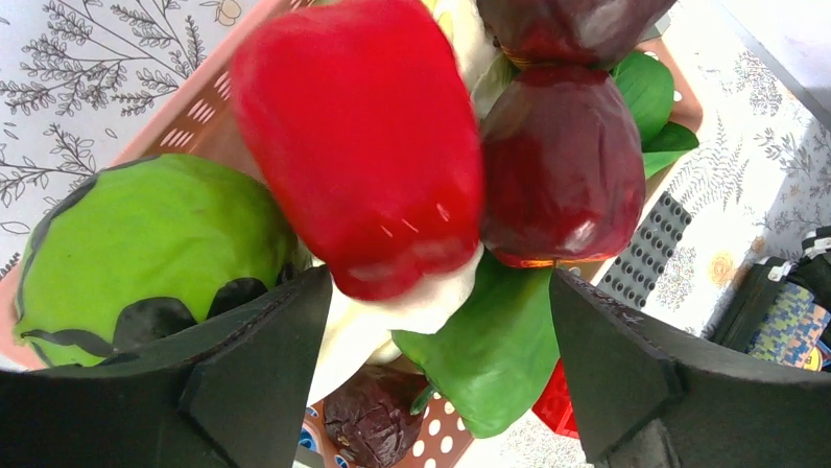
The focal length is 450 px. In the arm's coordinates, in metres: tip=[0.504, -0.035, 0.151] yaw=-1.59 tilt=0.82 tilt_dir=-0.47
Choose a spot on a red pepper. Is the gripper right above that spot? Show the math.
Red pepper: pixel (352, 99)
Spot straight below the gripper: (345, 220)
Offset right in the picture ≈ -0.031 m
Offset up in the picture ≈ 0.054 m
Picture right, in the arm's axes = (cos(yaw), sin(yaw)) = (cos(-1.59), sin(-1.59)) = (-0.019, -1.000)
Picture up, in the arm's axes = (-sin(yaw), cos(yaw)) = (1.000, -0.019)
Move = offset right × picture right + offset up × picture up = -0.031 × (-0.019, -1.000) + 0.054 × (1.000, -0.019) = (0.055, 0.030) m
New position = tip + move = (0.504, -0.035) + (0.055, 0.030) = (0.559, -0.005) m
Length of the move = √(0.055² + 0.030²) = 0.063 m
Lined up (within 0.02 m)? 0.063 ≥ 0.02, so no
